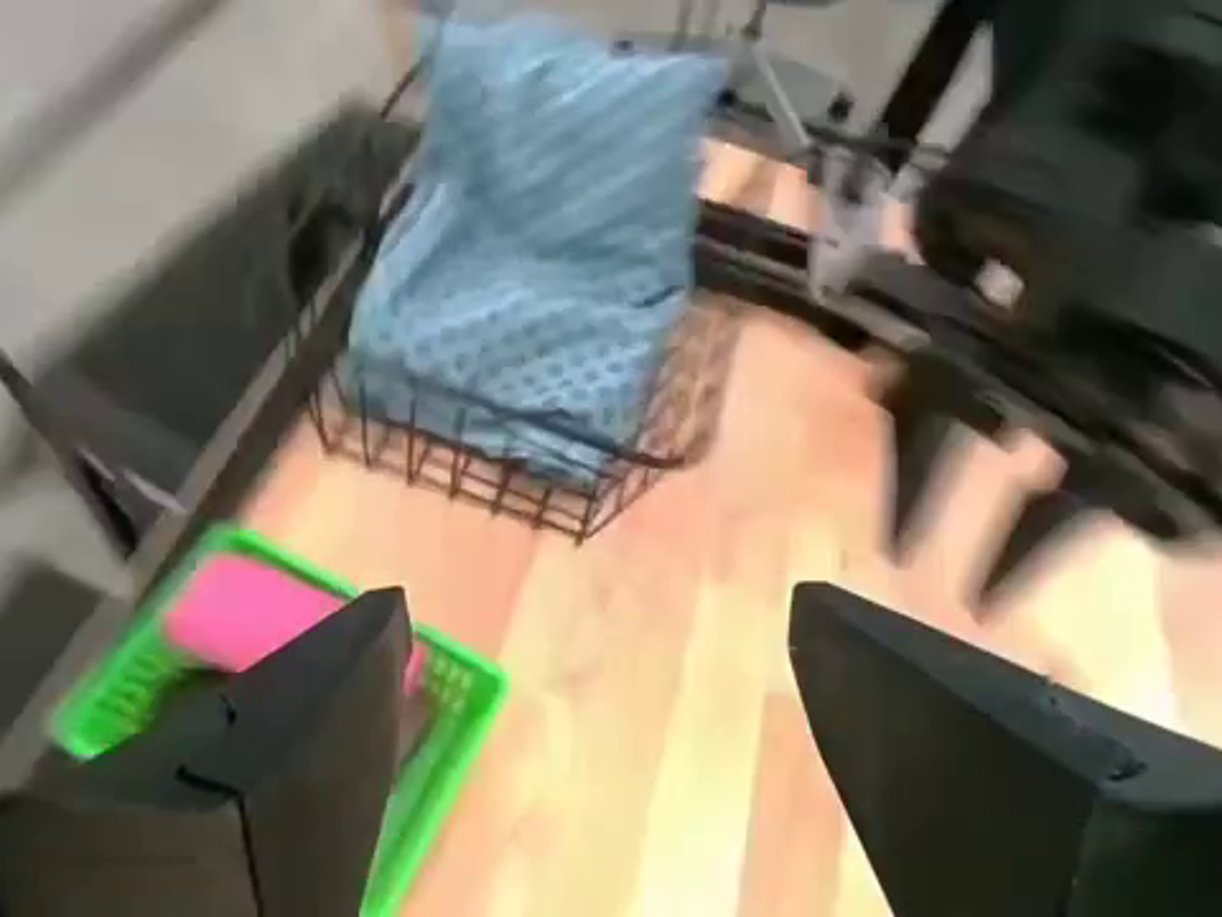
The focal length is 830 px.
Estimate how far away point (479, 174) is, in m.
0.510
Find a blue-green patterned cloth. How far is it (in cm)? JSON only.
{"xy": [530, 278], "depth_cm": 48.9}
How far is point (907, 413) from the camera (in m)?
0.328
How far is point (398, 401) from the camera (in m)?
0.471
